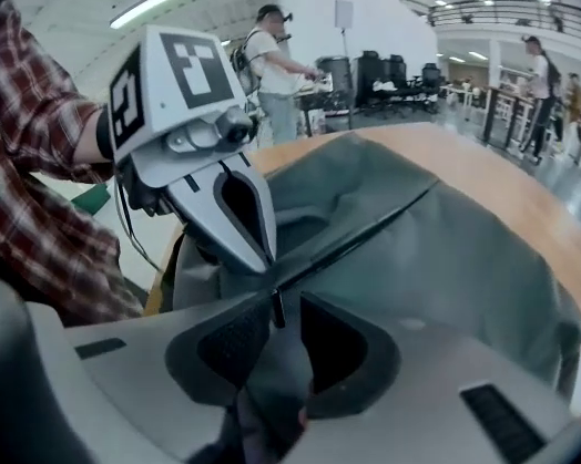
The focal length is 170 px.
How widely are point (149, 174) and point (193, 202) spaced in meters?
0.04

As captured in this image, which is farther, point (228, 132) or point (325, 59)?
point (325, 59)

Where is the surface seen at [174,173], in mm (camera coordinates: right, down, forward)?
(-85, -41, 101)

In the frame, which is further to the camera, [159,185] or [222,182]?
[222,182]

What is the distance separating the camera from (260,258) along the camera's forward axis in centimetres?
14.3

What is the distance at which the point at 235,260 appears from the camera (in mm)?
134

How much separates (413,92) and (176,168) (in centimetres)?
464.4

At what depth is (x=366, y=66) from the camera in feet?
6.67

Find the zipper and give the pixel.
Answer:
(369, 226)

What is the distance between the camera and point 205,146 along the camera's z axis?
10.9cm

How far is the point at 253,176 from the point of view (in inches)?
6.02

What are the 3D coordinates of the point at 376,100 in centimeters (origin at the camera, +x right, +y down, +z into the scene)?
(170.8, -248.8, 244.4)

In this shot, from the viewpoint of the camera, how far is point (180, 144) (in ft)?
0.33

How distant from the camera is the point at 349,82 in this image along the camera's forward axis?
2.18m

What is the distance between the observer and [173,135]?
0.10 meters

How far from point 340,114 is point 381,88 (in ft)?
2.90

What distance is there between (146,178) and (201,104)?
0.07 meters
